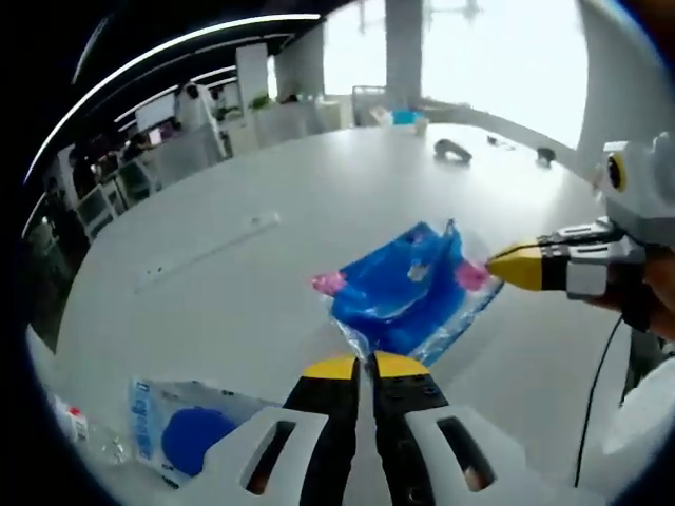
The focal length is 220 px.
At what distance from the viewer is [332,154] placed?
621 mm

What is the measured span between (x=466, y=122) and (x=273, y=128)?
5.882 feet

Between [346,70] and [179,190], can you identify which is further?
[346,70]

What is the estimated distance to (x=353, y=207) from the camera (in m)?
0.38

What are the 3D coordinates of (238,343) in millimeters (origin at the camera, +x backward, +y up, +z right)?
(-196, -87, -124)

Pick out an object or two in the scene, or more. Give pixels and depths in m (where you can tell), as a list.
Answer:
- white worktop (274, 285): 0.254 m
- small bottle (76, 422)
- clear plastic packet (409, 292)
- flat clear pouch (179, 427)
- long pale strip (208, 251): 0.304 m

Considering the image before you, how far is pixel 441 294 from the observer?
150mm

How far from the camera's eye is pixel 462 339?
0.649 ft

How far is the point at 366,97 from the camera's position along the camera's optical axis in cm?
138.4

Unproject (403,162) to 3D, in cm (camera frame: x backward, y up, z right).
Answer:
(-55.7, 25.9, 12.0)

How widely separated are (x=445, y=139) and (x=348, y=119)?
10.397ft

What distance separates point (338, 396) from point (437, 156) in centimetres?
70.4

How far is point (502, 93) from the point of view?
1.30m

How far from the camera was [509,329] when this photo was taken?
199 millimetres

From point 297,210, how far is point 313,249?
11.6 cm

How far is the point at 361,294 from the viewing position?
143 millimetres

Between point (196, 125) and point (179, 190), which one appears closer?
point (179, 190)

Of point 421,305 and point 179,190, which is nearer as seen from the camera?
point 421,305
